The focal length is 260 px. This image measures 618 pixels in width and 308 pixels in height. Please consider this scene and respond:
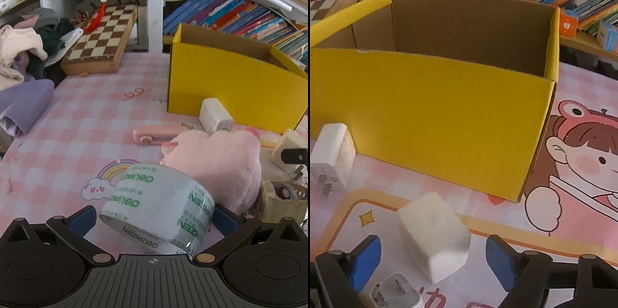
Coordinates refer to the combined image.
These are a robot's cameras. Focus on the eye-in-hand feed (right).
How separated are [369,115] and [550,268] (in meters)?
0.181

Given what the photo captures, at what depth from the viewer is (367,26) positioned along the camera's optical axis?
11.44 inches

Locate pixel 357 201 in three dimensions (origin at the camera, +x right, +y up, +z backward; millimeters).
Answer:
(-94, -41, -217)

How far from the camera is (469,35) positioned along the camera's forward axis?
32.1cm

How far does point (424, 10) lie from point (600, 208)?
312 millimetres

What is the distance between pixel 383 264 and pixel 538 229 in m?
0.127

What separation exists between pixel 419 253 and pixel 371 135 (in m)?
0.122

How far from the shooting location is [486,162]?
0.657 ft

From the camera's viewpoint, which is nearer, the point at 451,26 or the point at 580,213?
the point at 580,213

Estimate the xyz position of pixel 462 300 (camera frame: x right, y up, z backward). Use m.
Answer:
(0.001, -0.102, -0.165)

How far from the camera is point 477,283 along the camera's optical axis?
0.573 ft

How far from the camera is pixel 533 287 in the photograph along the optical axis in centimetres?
6.8

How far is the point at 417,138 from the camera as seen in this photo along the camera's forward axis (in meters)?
0.208

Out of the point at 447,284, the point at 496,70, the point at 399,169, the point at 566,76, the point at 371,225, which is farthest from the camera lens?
the point at 566,76

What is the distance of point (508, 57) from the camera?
32.6 cm

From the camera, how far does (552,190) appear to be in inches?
9.28
